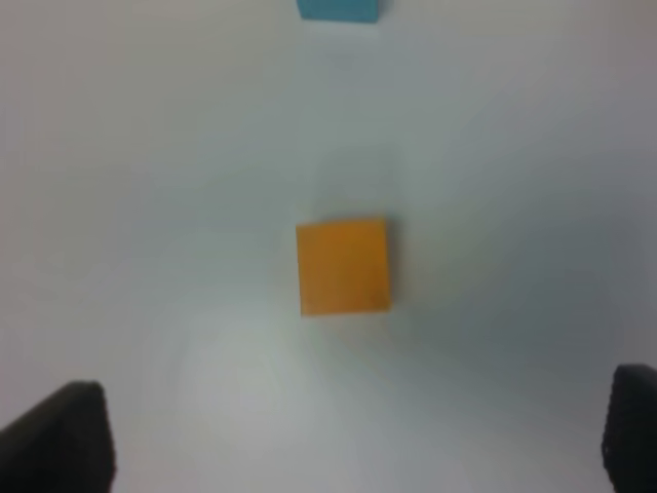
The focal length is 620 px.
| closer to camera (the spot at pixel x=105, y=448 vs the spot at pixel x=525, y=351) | The spot at pixel x=105, y=448. |
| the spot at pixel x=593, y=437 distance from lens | 0.294 m. |
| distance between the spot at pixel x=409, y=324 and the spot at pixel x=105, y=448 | 0.202 m. |
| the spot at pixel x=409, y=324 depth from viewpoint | 0.303 m. |
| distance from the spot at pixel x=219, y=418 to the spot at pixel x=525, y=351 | 0.150 m. |
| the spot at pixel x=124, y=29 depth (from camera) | 0.329 m. |
